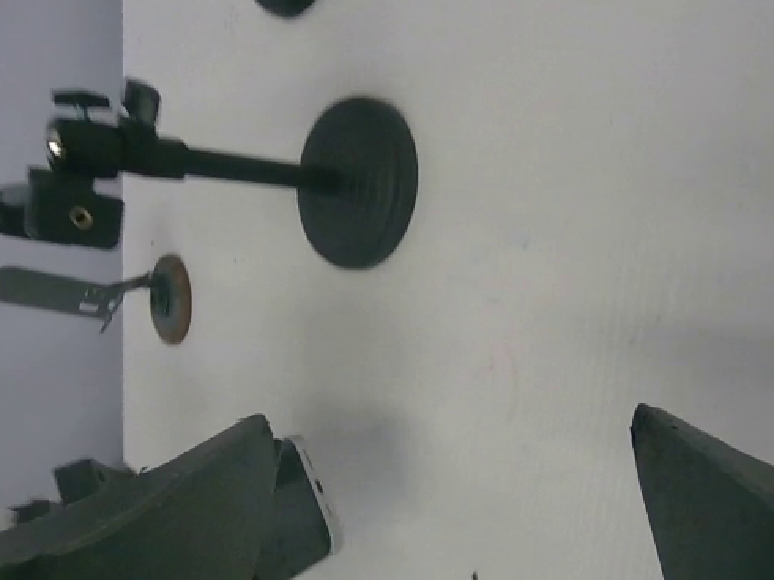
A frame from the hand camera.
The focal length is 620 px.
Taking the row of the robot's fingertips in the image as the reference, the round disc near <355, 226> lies above it.
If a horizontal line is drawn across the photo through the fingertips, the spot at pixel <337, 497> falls below it.
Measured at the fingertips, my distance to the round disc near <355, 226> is 10.5in.
